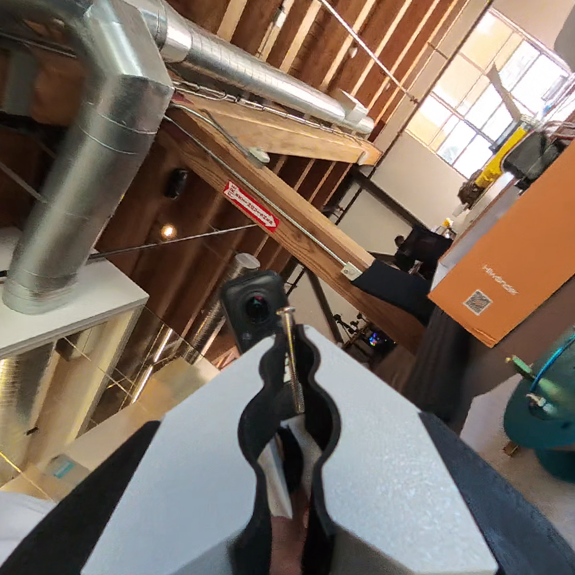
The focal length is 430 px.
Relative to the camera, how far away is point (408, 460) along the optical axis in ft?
0.257

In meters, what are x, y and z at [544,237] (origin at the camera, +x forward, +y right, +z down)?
(0.402, 0.234, -0.039)

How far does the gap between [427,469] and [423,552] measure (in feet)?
0.061

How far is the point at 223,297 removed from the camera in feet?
0.962

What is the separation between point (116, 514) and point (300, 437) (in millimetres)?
140

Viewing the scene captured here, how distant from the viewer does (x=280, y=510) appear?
0.595ft

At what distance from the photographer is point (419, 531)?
6.3 centimetres

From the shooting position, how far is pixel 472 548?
0.060 meters

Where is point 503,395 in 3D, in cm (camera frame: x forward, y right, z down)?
(31.0, 16.4, 8.5)

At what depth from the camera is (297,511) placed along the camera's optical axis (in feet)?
0.716

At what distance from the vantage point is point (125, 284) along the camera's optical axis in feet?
12.360

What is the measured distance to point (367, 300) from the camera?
2.879 meters

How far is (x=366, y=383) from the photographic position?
10.3 centimetres

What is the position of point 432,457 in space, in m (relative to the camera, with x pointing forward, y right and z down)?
(0.079, 0.029, 0.034)
